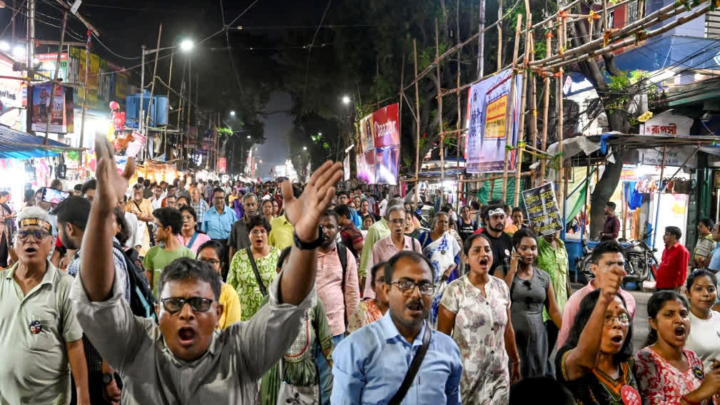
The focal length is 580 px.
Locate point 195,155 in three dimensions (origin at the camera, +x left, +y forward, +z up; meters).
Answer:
(14.39, 50.39, 4.17)

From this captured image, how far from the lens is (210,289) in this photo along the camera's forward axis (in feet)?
7.56

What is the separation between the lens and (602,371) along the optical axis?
3.29 metres

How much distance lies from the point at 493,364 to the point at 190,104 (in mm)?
40772

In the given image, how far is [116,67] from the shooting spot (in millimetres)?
30063

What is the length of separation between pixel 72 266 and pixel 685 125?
17594 mm

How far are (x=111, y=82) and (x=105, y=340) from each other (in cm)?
3167

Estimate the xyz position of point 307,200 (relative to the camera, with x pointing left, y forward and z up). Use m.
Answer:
(0.18, 2.02, 0.01)

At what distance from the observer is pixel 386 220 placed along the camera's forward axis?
7225 mm

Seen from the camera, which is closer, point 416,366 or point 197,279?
point 197,279

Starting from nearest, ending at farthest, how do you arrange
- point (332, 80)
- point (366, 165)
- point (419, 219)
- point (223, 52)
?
point (419, 219)
point (366, 165)
point (332, 80)
point (223, 52)

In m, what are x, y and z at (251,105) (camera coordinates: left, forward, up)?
(9.41, 49.78, 8.46)

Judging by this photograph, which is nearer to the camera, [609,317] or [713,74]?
[609,317]

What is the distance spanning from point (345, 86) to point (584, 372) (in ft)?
96.8

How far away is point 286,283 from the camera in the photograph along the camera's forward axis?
2.04 m

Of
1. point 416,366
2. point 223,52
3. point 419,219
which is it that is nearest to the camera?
point 416,366

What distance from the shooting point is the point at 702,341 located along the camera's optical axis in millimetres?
4245

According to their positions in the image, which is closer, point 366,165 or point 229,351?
point 229,351

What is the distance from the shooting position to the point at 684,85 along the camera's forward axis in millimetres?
15230

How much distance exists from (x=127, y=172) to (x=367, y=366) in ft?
4.78

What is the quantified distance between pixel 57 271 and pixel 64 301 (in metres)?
0.21

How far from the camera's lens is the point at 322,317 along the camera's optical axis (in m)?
4.51

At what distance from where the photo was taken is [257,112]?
5135 centimetres
